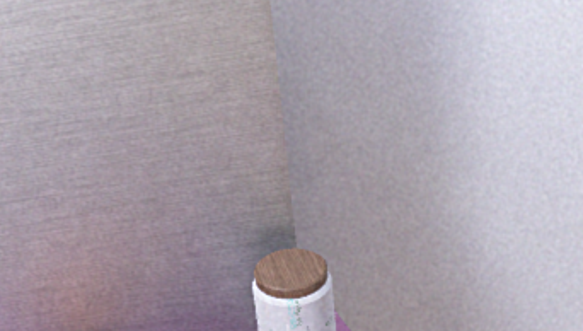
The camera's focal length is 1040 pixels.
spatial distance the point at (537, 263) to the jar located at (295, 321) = 427 mm.
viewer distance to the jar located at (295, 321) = 1123 mm.
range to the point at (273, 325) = 1133 mm.
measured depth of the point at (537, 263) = 1411 mm.
